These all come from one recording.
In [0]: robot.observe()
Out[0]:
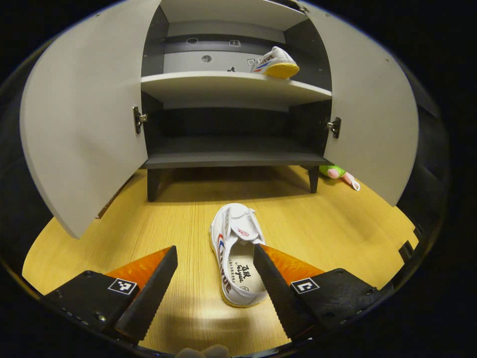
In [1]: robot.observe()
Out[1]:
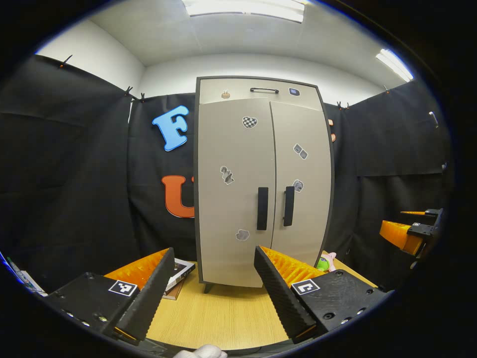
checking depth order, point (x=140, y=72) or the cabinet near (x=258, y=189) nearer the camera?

cabinet near (x=258, y=189)

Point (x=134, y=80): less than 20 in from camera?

no

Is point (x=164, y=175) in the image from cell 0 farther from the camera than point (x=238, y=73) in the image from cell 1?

no

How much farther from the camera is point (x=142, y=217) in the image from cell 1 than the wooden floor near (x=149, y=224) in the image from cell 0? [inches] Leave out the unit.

24.1

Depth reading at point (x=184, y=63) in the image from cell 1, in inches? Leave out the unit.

48.3

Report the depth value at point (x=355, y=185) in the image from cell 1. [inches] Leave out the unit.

41.5

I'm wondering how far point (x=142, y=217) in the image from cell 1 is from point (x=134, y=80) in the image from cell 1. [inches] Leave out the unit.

59.9

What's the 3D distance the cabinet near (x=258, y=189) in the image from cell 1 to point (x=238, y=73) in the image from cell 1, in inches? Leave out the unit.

60.1

